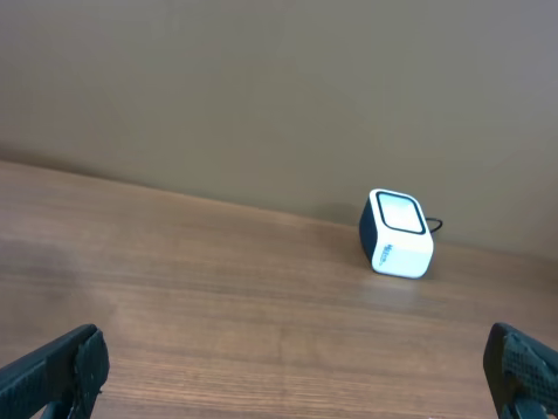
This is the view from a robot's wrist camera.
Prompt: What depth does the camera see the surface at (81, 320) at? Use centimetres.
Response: 34.5

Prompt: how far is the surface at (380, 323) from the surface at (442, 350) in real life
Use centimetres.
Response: 7.4

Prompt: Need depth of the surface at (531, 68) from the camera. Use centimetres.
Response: 57.6

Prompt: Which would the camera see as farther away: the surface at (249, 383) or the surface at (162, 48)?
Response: surface at (162, 48)

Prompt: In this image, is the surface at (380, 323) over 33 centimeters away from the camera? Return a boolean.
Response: true

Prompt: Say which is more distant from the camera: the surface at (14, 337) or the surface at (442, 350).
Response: surface at (442, 350)

